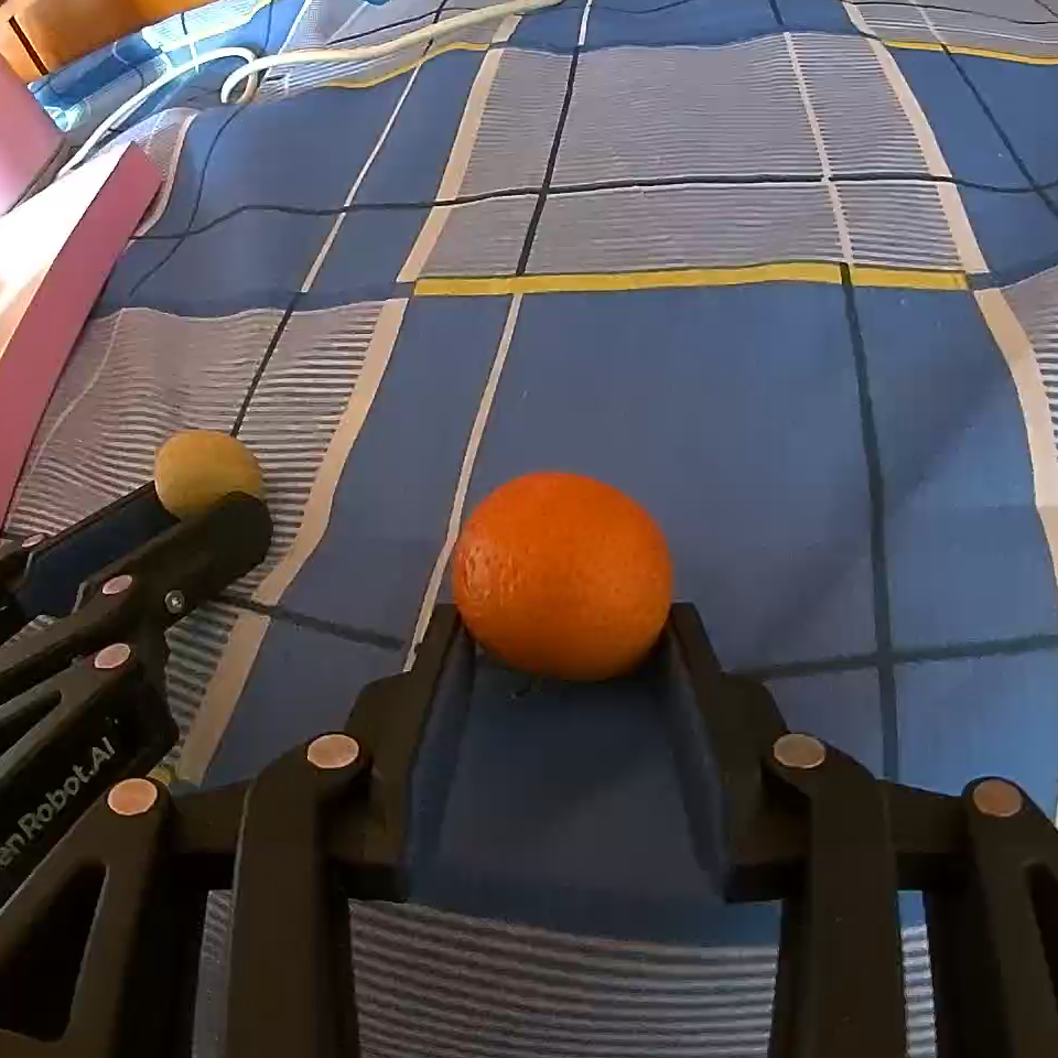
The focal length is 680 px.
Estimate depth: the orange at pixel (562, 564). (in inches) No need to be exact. 4
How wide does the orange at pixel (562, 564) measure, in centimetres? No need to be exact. 4
